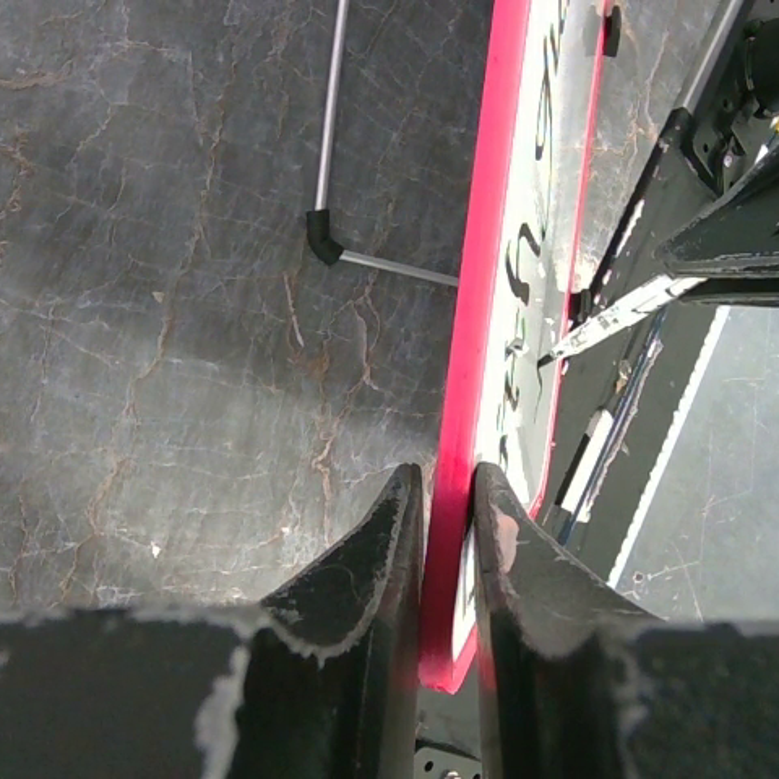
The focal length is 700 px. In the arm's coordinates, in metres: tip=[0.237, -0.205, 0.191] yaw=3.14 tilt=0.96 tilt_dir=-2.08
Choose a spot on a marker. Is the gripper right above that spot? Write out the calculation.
Marker: at (648, 299)
Going straight down, the gripper lands at: (200, 406)
Offset right in the image: about 0.118 m
Offset up in the image: about 0.042 m
Image right, in the arm's axes = (cos(yaw), sin(yaw)) = (cos(3.14), sin(3.14)) = (-1.000, 0.002)
Image up, in the arm's axes = (-sin(yaw), cos(yaw)) = (-0.002, -1.000)
Move = offset right * image right + offset up * image up = 0.118 * (-1.000, 0.002) + 0.042 * (-0.002, -1.000) = (-0.118, -0.042) m
New position = tip + move = (0.237, -0.205) + (-0.118, -0.042) = (0.119, -0.247) m
Length of the move = sqrt((-0.118)^2 + (-0.042)^2) = 0.125 m
Lined up (within 0.02 m)? 0.125 >= 0.02, so no
